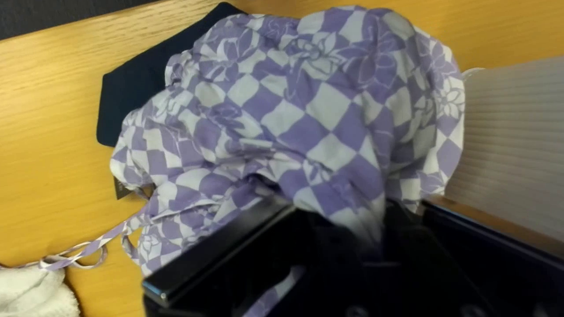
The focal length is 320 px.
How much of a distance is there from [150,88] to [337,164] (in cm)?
23.9

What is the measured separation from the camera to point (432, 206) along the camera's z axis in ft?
0.408

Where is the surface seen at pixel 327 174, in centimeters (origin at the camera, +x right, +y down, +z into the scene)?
(1.6, 0.5, 11.7)

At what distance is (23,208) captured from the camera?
0.302 metres

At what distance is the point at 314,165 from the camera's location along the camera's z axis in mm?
119

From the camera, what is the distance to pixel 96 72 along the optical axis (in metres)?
0.296

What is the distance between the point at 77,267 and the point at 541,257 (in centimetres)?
34.9

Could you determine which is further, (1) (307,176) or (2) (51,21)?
(2) (51,21)

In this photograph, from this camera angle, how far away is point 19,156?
0.980 ft

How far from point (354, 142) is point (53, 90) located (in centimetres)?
30.1

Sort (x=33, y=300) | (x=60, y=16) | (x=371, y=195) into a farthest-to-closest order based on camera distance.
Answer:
(x=60, y=16), (x=33, y=300), (x=371, y=195)

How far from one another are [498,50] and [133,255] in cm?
38.6

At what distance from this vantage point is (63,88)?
0.971 feet

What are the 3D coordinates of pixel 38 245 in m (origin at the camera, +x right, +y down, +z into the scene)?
(-0.230, 0.082, 0.305)

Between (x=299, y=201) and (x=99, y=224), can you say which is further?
(x=99, y=224)

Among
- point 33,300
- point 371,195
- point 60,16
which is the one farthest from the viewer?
point 60,16

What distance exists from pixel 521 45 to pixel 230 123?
1.059ft

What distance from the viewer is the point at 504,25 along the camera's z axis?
307 mm

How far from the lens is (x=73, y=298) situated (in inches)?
11.93

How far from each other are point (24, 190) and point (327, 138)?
12.49 inches

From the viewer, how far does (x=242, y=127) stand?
0.125m

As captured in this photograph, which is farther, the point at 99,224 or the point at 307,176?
the point at 99,224

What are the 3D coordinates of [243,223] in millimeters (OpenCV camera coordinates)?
(-13, 22, 110)
